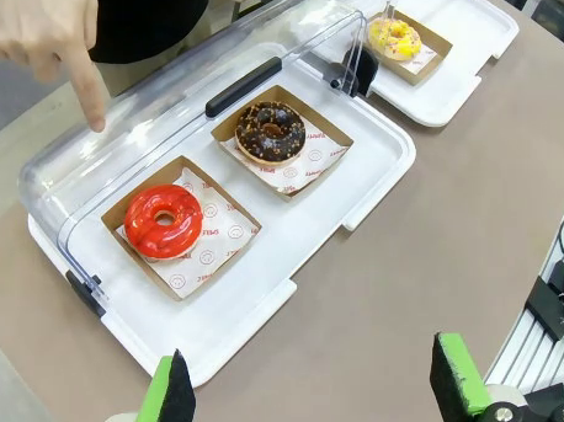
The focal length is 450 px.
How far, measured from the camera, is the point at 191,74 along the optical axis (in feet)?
1.336

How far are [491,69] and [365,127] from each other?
0.345 meters

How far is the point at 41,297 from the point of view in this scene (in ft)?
1.542

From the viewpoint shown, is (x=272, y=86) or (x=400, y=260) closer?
(x=400, y=260)

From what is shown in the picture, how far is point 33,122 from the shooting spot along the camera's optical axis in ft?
5.423

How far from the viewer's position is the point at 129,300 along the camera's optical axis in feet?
1.559

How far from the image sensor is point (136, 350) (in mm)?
431

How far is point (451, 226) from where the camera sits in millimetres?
579

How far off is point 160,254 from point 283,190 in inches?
6.82

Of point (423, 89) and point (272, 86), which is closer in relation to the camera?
point (272, 86)

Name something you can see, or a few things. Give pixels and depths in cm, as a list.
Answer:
- white display tray (370, 175): 58.7 cm

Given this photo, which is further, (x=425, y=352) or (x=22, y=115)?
(x=22, y=115)

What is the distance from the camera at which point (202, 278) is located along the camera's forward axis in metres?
0.496

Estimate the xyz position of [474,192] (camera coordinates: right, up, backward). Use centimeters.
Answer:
(28.1, 2.8, -61.1)

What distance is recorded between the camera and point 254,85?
39.2 cm

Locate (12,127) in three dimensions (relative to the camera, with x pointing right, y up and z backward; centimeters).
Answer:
(-113.5, 36.3, -163.0)

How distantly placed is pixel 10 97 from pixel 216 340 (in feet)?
5.925

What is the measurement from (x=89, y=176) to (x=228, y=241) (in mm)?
206
